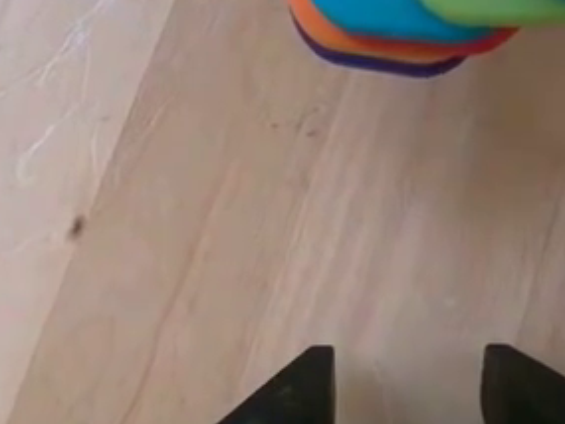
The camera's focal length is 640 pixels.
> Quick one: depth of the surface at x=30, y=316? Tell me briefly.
The distance between the lens and the surface at x=30, y=316 is 0.144 metres.
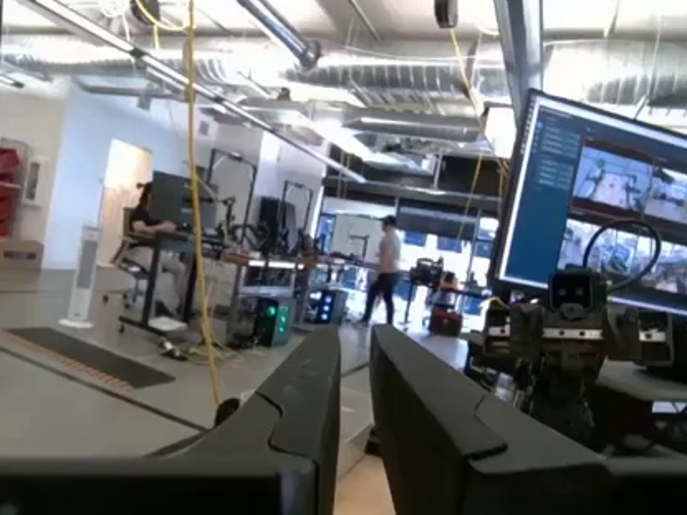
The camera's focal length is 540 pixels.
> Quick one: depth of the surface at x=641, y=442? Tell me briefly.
The distance between the lens and the surface at x=641, y=442 is 0.913 metres.
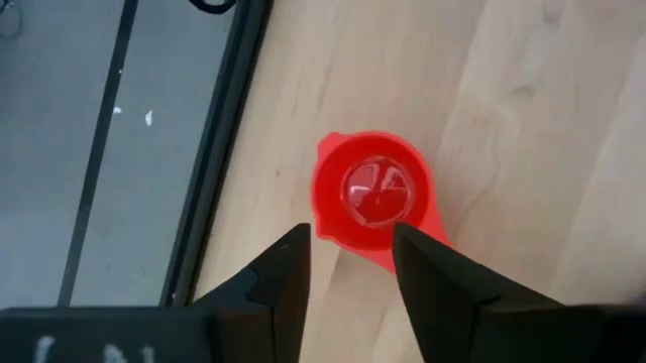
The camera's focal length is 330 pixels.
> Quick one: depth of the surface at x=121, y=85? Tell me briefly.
The distance between the lens and the surface at x=121, y=85 is 1.135 metres.
